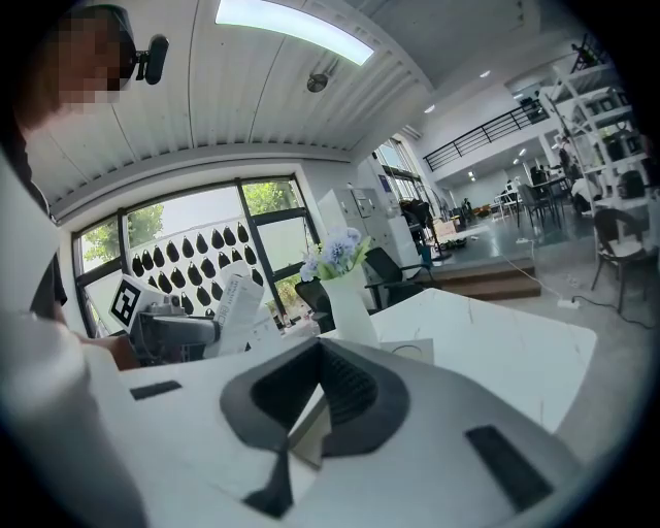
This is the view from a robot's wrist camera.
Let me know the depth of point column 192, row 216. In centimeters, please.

roughly 164.0 cm

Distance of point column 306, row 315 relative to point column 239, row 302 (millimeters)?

roughly 1990 mm

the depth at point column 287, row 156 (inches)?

roughly 82.4 in

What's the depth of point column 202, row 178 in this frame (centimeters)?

roughly 160.2 cm

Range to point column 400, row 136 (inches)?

roughly 192.5 in

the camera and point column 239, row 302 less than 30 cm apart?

yes

